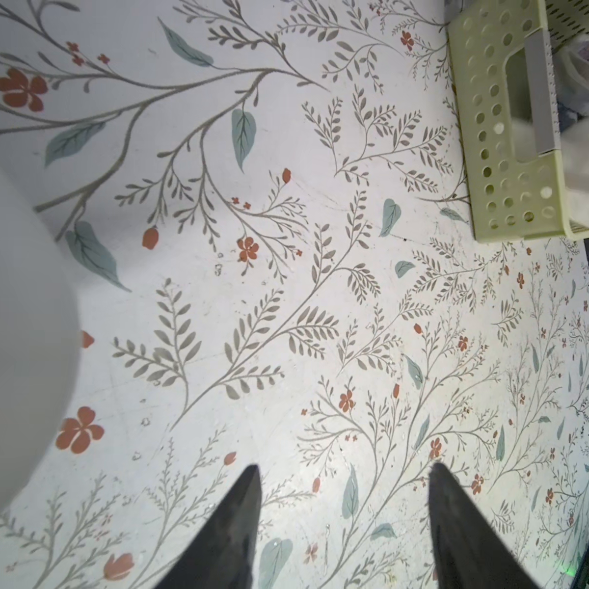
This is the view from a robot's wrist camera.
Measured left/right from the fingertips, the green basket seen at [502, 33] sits 0.130 m right.
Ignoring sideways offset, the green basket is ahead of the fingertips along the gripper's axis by 0.260 m.
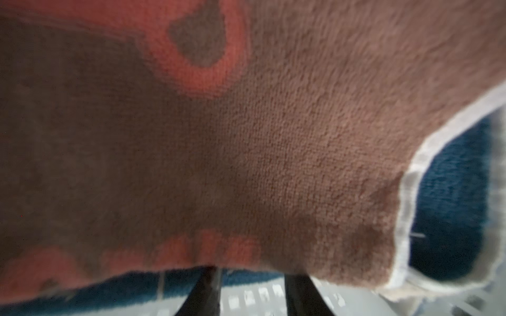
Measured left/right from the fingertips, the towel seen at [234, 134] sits 0.006 m left.
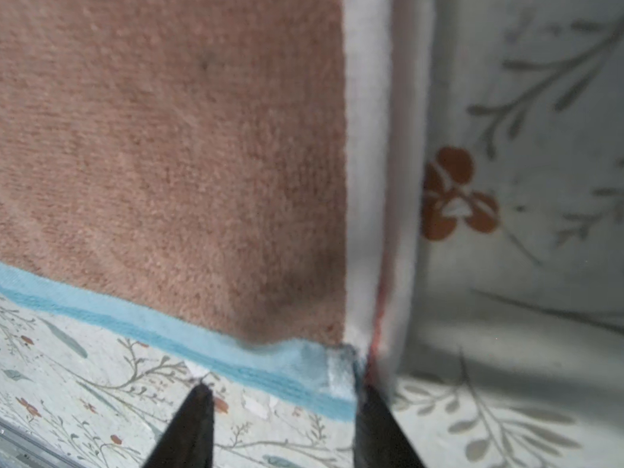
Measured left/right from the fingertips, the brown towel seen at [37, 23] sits 0.045 m left.
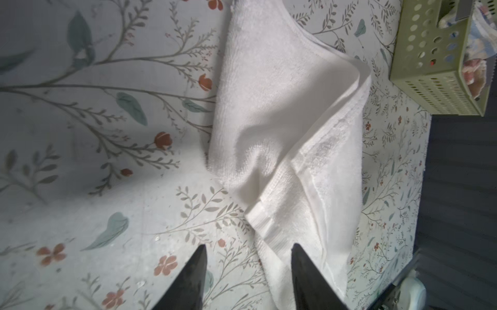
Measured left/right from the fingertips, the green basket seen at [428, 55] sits 0.271 m right.
